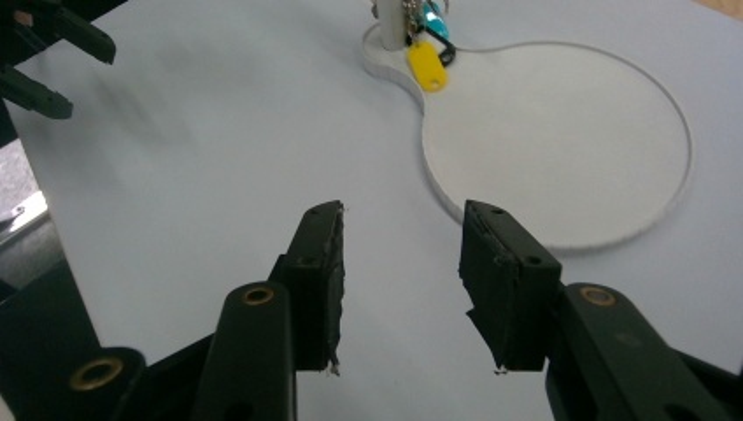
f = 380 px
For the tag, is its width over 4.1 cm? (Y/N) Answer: N
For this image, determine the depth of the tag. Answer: approximately 29.3 cm
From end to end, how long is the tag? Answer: approximately 4.1 cm
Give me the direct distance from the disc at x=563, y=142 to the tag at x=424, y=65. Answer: approximately 11.6 cm
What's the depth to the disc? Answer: approximately 25.6 cm
